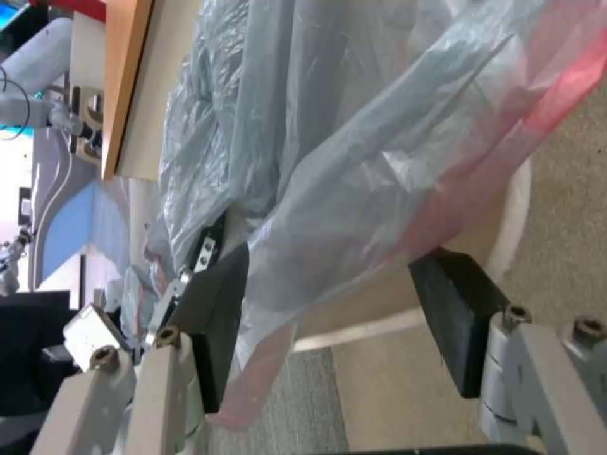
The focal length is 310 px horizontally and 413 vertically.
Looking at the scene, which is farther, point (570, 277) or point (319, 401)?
point (319, 401)

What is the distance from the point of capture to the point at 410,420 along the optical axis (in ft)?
1.709

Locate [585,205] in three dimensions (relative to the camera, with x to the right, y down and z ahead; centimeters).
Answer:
(33.1, -2.1, 35.9)

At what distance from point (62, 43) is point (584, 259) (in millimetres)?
1798

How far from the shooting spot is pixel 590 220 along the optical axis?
356mm

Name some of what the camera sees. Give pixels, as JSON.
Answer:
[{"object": "trash can", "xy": [515, 222]}]

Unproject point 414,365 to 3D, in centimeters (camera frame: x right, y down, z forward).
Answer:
(18.6, 17.3, 51.9)

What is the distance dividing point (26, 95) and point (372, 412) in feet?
5.838

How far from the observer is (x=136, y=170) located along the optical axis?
495 mm

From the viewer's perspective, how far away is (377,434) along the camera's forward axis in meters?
0.570

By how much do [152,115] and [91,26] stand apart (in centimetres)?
73.8

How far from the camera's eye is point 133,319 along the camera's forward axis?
3.800 feet

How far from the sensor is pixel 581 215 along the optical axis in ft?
1.186

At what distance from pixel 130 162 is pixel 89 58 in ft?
2.299

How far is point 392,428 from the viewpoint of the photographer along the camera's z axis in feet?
1.786

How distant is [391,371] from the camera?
55.4 cm

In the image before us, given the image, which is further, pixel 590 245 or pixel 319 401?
pixel 319 401

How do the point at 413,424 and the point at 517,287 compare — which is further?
the point at 413,424
